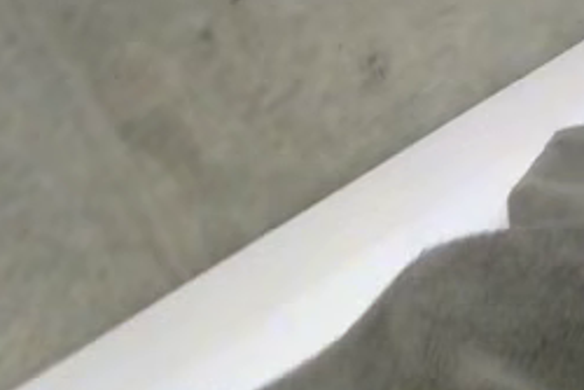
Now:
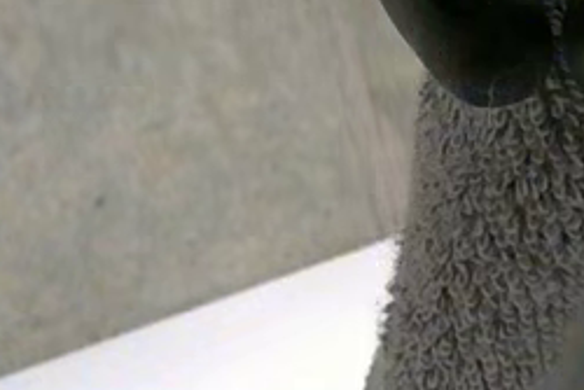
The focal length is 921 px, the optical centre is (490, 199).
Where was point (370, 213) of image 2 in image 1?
[155, 262]
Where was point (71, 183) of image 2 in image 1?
out of view
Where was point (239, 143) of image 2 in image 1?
out of view
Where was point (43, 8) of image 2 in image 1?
out of view
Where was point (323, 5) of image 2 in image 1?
[33, 39]
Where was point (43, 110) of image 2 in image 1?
out of view
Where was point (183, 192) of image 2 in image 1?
out of view
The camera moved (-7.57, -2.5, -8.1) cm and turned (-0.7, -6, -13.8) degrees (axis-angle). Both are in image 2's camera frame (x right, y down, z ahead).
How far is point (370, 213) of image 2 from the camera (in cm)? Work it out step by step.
In image 1: (155, 262)
Lens distortion: small
Corrected for the turn = (155, 262) rotated by (0.7, 6, 13.8) degrees = (256, 181)
Disparity in x = 256 - 370 = -114 px
Pixels from centre = 256 - 490 = -234 px
Depth = (focal length * move right - pixels from centre * move ahead) / disparity = (921 * (-7.57) - (-234) * (-8.1)) / (-114) = (-6971.97 - 1895.4) / (-114) = -8867.37 / (-114) = 77.8 cm
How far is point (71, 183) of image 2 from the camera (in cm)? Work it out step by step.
In image 1: out of view, so can't triangulate
Depth by eye ~ 65.7 cm
